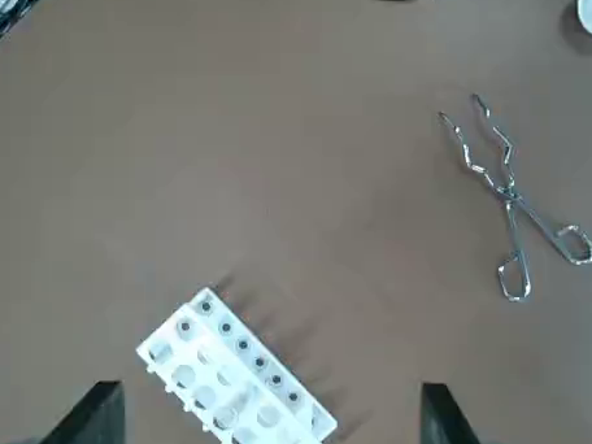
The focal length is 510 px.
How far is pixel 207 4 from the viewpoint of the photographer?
0.56 meters

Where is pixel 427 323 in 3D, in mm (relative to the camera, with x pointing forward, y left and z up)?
(570, -150, -116)

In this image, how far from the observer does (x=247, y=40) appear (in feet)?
1.84

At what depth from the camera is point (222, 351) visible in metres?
0.48

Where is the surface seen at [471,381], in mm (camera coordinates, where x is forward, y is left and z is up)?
(571, -202, -183)

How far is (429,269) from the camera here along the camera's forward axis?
1.859ft

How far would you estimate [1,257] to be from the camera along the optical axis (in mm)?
585

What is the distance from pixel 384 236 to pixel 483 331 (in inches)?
6.17

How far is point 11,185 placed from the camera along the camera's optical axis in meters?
0.58

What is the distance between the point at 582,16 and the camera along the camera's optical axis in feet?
1.71

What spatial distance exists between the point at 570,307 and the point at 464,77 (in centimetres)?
28.6

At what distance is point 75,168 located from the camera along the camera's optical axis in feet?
1.89

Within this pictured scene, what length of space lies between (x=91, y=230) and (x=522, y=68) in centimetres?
51.7

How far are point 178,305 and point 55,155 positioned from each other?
8.75 inches

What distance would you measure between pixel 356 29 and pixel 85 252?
1.304ft

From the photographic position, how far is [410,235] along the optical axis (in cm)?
56.5

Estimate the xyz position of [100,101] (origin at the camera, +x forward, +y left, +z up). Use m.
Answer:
(0.572, 0.221, 0.136)

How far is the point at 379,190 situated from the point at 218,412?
0.945ft
